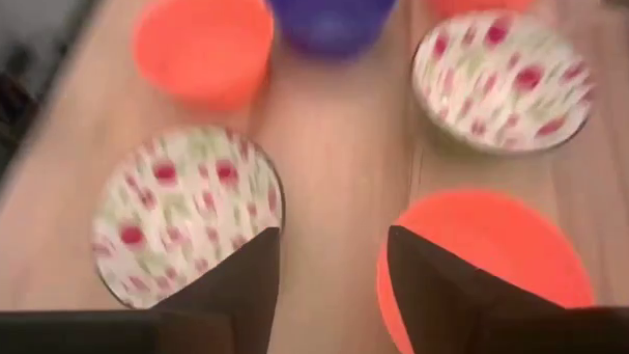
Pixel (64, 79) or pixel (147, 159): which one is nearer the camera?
pixel (147, 159)
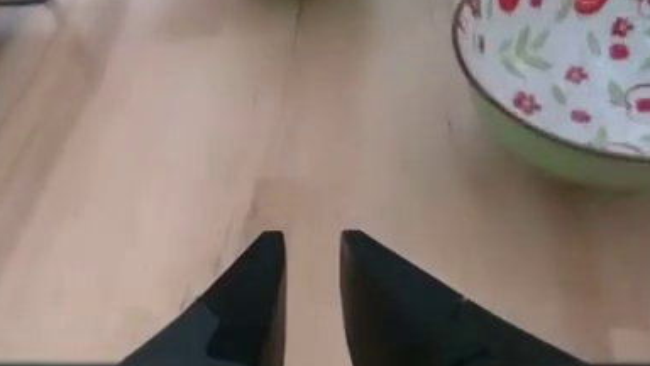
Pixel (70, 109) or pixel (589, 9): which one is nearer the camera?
pixel (589, 9)
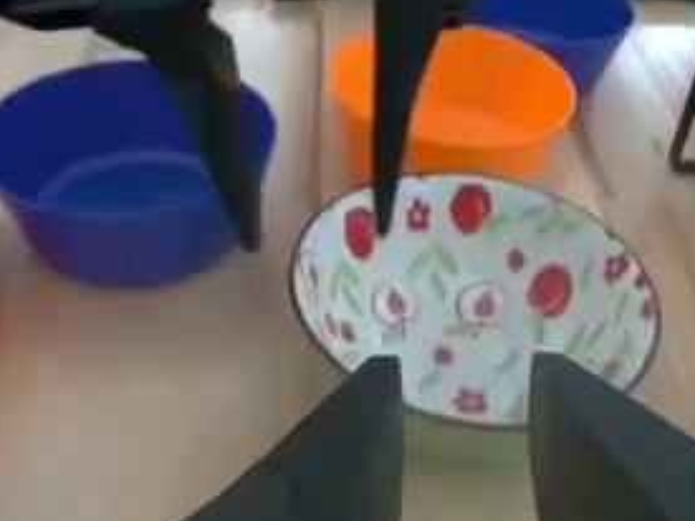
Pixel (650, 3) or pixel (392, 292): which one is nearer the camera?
pixel (392, 292)
